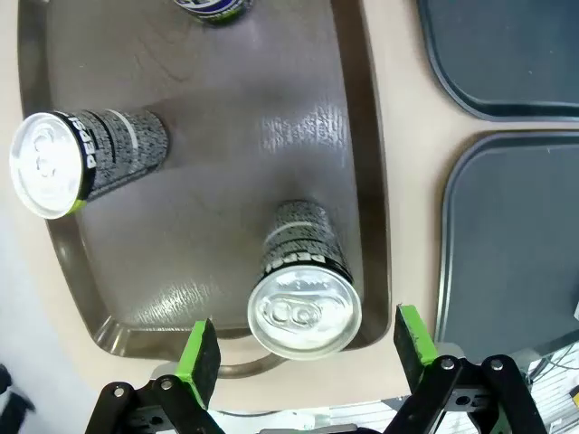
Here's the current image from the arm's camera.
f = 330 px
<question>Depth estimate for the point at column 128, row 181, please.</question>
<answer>19 cm</answer>
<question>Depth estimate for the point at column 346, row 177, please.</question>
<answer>24 cm</answer>
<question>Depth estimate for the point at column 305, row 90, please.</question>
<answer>22 cm</answer>
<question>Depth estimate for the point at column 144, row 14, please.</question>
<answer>20 cm</answer>
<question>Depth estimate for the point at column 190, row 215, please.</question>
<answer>25 cm</answer>
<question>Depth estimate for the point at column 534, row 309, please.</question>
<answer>28 cm</answer>
